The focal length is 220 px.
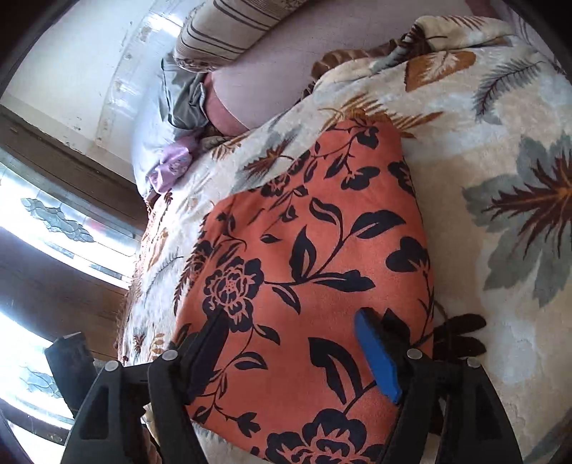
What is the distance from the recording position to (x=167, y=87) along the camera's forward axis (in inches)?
17.49

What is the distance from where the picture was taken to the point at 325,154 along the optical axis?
6.65 inches

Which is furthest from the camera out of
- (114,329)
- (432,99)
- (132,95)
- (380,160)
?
(114,329)

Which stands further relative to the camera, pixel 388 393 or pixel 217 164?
pixel 217 164

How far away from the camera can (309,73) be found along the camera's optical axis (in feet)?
1.053

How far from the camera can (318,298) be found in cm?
12.4

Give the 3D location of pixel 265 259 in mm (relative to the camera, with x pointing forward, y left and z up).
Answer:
(166, 19, -6)

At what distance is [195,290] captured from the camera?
21.3 centimetres

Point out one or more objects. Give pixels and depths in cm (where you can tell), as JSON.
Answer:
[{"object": "garment", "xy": [307, 271], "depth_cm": 13.7}, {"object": "window", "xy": [53, 232]}]

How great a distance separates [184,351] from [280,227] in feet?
0.388

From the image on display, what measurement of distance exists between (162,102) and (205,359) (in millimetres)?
725

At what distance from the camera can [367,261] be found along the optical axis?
0.114 meters

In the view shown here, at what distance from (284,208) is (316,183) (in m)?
0.034

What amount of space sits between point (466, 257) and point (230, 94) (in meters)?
0.529

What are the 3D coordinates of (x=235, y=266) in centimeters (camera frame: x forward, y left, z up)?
(19.2, 4.9, -1.3)

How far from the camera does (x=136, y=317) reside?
1.637 feet

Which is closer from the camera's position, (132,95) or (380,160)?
(380,160)

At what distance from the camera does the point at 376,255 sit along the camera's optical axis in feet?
0.367
